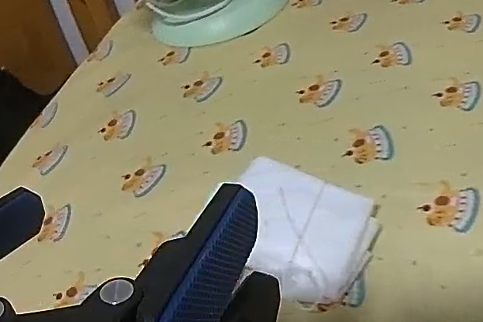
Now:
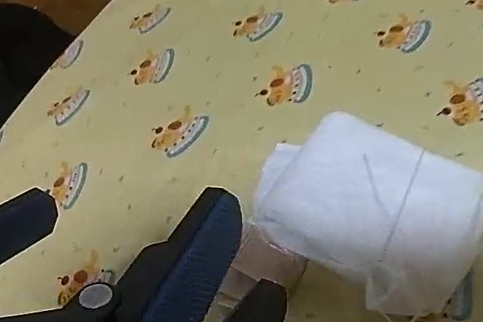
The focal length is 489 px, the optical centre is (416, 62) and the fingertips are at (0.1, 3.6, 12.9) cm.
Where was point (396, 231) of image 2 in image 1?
[302, 243]
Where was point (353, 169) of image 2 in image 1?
[272, 199]
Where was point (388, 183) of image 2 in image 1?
[297, 209]
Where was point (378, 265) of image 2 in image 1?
[289, 266]
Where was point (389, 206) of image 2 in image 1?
[298, 225]
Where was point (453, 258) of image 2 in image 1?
[346, 261]
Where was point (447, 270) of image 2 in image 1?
[342, 270]
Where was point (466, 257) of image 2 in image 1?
[357, 261]
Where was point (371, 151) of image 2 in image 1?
[285, 185]
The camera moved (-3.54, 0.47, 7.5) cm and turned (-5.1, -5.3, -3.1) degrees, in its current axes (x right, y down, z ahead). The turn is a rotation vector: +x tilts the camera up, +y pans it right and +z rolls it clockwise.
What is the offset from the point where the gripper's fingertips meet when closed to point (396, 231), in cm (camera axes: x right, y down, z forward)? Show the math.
In image 1: (302, 243)
Lens distortion: too large to triangulate
Depth by eye ~ 18.7 cm
Right of the camera ~ -0.8 cm
Down from the camera ~ 6.8 cm
From the fingertips = (right, down, depth) - fingertips = (-0.8, 6.8, 18.7) - (0.1, 3.6, 12.9) = (-0.9, 3.2, 5.8) cm
Would closing now pinch that exact spot? no
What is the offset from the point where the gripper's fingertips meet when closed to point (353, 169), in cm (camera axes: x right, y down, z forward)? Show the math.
In image 1: (272, 199)
Lens distortion: too large to triangulate
Depth by eye ~ 20.7 cm
Right of the camera = (x - centre x) * depth / focal length = (353 - 416) * 20.7 / 489 = -2.7 cm
Down from the camera = (y - centre y) * depth / focal length = (169 - 62) * 20.7 / 489 = 4.5 cm
From the fingertips = (right, down, depth) - fingertips = (-2.7, 4.5, 20.7) - (0.1, 3.6, 12.9) = (-2.8, 0.9, 7.8) cm
Would closing now pinch that exact spot? no
